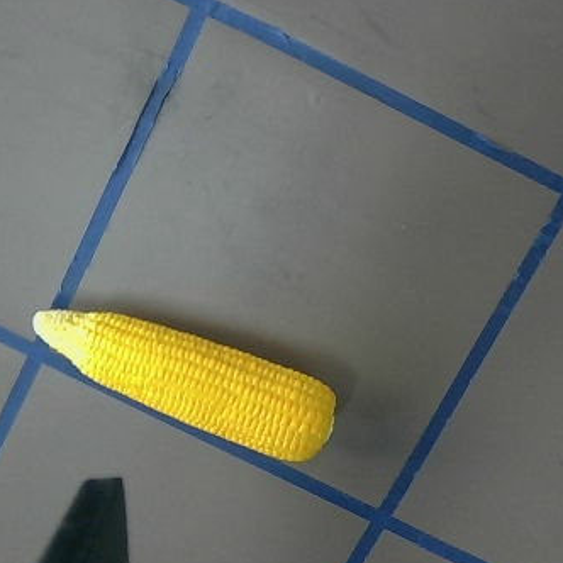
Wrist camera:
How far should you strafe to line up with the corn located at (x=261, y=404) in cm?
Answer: Left: 3.3 centimeters
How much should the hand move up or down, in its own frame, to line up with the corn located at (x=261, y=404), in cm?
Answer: Down: 8.1 centimeters
